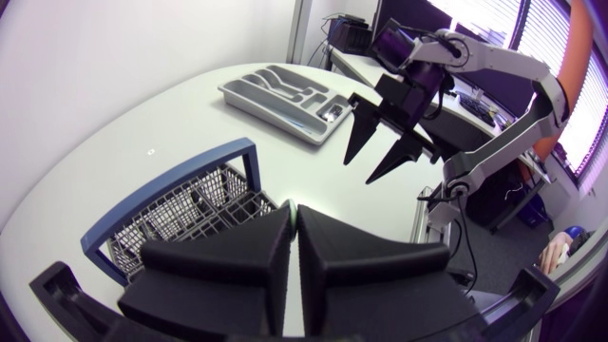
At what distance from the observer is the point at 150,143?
474 mm

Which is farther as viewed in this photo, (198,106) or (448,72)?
(198,106)

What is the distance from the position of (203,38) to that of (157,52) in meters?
0.220

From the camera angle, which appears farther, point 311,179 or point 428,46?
point 311,179

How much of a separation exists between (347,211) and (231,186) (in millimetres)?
242

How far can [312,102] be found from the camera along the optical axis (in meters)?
0.680

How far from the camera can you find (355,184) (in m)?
0.476

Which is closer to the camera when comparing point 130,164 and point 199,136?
point 130,164

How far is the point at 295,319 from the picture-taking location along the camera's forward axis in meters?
0.258

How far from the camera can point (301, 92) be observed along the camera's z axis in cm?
70.4

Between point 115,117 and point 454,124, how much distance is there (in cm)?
242.3

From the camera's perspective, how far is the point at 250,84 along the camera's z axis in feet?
2.110

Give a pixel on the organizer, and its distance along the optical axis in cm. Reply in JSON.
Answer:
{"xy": [275, 95], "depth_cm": 61.7}

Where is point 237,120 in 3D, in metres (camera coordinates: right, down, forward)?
(-0.162, -0.099, 0.591)

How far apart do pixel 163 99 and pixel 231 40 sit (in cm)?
44.2

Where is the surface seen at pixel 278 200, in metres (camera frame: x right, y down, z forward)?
(-0.032, 0.091, 0.419)

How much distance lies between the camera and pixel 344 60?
118.3cm

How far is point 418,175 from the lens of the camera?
52.9 cm

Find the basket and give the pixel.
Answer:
(180, 214)
